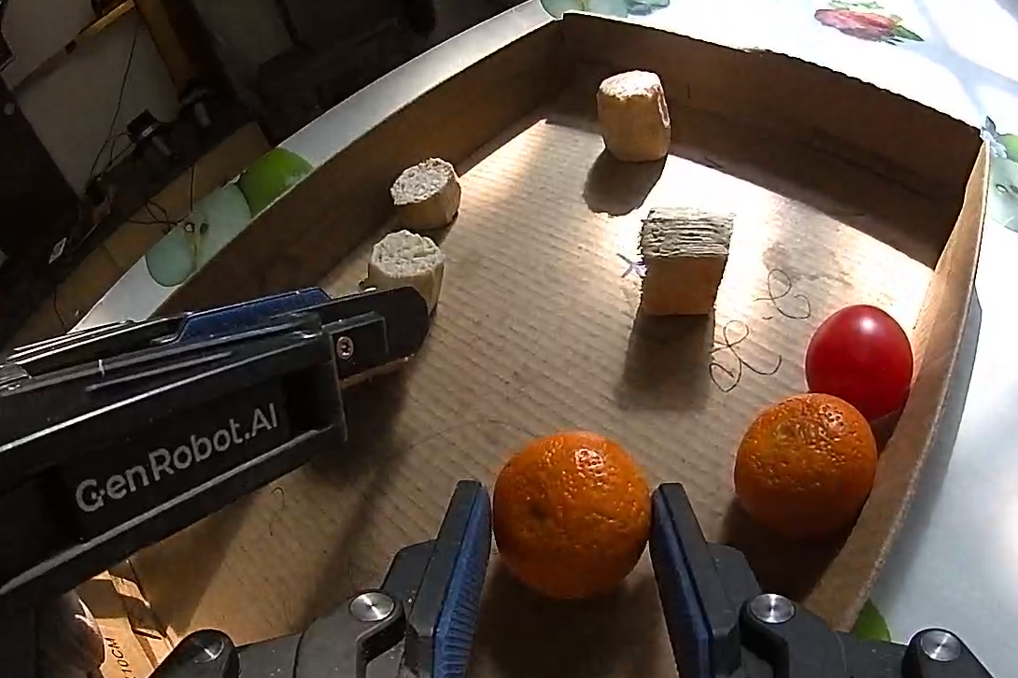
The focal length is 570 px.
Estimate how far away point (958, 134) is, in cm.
15.9
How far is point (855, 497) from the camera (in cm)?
10.5
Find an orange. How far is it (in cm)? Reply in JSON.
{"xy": [571, 506], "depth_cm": 10.6}
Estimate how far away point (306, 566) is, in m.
0.137
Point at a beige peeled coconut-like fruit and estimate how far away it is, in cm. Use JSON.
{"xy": [425, 194], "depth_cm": 19.9}
